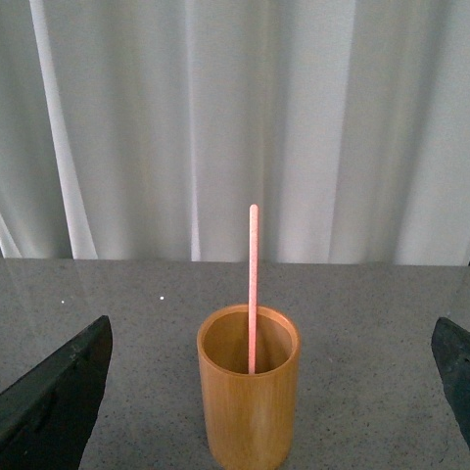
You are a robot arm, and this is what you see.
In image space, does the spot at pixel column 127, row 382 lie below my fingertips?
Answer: yes
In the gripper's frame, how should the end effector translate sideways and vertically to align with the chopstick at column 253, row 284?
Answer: 0.9 centimetres to the right, 13.4 centimetres down
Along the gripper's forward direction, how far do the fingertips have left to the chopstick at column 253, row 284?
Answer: approximately 19.9 centimetres
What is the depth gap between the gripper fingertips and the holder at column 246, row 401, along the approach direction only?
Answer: approximately 11.7 centimetres
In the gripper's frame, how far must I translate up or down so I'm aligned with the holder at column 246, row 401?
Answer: 18.3 centimetres down
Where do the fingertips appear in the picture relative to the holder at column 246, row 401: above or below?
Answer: above
